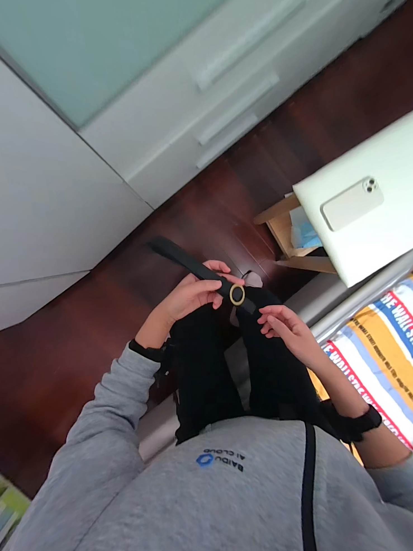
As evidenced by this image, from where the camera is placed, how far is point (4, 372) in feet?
4.121

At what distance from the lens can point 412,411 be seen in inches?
28.35

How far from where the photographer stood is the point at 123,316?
1288mm

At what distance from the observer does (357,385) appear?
0.692 meters

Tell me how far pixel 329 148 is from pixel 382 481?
1.203 m

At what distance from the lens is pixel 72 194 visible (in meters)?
0.659

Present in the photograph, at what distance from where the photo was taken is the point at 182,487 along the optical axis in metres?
0.196

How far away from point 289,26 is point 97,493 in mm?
839

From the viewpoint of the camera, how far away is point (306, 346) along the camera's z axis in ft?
1.323

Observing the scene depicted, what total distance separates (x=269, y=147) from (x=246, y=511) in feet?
4.073

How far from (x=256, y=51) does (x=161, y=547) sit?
771 millimetres

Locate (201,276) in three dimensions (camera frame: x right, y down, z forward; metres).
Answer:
(-0.011, 0.002, 0.422)

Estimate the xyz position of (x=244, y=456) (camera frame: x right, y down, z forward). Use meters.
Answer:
(0.041, 0.194, 0.230)

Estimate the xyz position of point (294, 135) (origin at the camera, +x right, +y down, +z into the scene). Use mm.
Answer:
(434, -689, 1060)

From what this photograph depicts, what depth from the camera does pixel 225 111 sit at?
23.49 inches

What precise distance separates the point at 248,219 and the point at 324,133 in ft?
1.829

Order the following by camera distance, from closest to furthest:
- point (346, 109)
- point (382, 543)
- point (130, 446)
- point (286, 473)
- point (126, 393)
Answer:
point (382, 543) → point (286, 473) → point (130, 446) → point (126, 393) → point (346, 109)

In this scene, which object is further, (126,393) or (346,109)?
(346,109)

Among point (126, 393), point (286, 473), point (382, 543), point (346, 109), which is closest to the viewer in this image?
point (382, 543)

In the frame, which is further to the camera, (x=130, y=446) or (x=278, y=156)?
(x=278, y=156)

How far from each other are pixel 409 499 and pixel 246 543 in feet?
0.966

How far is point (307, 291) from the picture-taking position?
35.77 inches

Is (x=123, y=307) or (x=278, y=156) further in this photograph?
(x=123, y=307)
